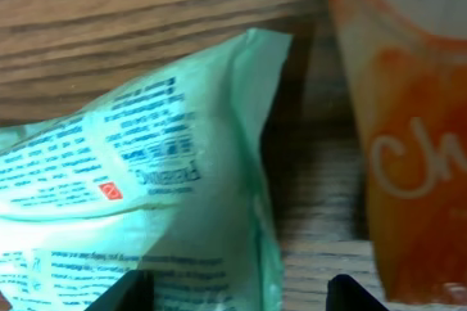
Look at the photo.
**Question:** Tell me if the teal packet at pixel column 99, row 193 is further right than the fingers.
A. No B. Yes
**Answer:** A. No

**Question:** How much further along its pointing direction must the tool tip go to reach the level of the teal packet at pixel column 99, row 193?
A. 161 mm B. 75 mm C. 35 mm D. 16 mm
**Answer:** D. 16 mm

